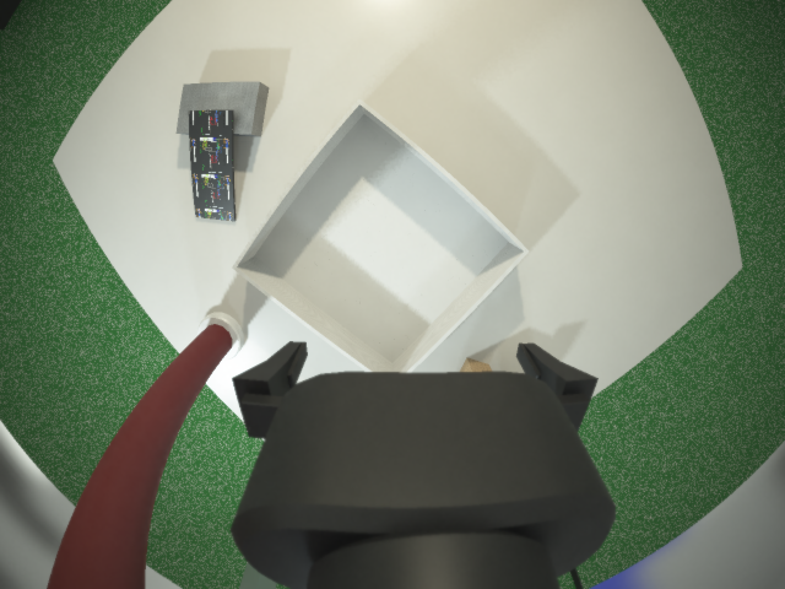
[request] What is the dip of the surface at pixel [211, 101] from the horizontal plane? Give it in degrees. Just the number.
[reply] 0
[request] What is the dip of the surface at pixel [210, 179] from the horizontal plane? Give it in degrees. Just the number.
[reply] 17
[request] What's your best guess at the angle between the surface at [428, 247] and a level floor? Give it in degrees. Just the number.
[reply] 0
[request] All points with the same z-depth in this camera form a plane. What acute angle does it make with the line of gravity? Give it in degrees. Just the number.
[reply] 71
